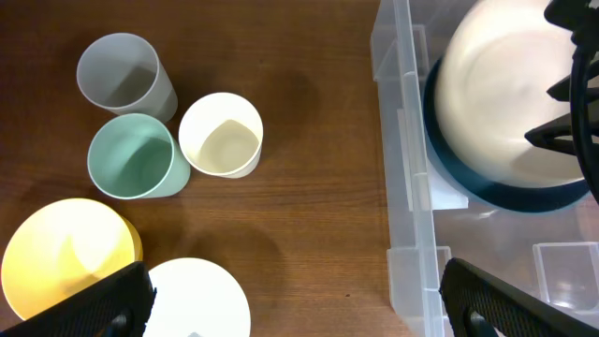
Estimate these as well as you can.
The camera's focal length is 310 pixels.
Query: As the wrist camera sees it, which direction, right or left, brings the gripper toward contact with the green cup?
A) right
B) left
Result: B
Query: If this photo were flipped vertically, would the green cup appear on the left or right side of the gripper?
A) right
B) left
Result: B
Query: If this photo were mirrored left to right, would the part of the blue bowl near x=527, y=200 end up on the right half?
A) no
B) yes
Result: A
